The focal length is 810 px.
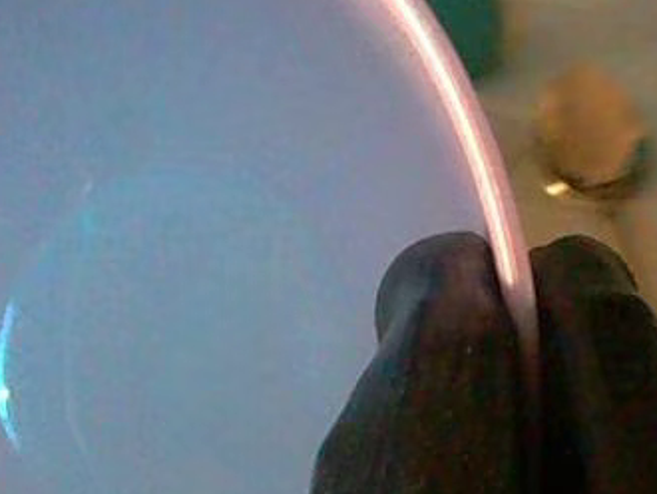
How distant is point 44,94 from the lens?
5.32 inches

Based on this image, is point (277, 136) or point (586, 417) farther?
point (277, 136)

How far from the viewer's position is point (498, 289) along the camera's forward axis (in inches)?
3.09

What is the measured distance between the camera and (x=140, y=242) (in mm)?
138

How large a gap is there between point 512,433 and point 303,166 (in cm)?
6.3

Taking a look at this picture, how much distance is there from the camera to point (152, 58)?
0.12 meters

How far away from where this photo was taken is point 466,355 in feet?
0.22

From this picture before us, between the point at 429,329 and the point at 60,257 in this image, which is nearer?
the point at 429,329

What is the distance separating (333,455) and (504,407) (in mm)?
15

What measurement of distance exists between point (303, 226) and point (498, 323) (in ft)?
0.18

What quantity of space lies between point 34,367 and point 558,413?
106 millimetres

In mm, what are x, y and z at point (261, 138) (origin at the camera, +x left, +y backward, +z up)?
(10, -122, 16)

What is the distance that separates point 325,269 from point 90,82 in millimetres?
48

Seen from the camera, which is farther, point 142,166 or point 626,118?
point 626,118

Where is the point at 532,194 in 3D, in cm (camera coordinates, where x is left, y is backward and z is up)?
(-7.3, -28.1, 1.9)

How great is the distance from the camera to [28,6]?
12.6 centimetres

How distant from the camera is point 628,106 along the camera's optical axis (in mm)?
270

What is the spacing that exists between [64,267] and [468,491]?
0.10m

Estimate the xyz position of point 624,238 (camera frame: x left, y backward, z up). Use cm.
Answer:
(-9.3, -24.6, 0.3)

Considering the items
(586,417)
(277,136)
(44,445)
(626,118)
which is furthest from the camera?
(626,118)

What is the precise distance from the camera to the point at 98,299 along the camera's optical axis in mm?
142

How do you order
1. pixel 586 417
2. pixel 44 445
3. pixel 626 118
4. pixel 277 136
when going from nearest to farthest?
1. pixel 586 417
2. pixel 277 136
3. pixel 44 445
4. pixel 626 118

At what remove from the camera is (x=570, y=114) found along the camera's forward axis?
0.909ft
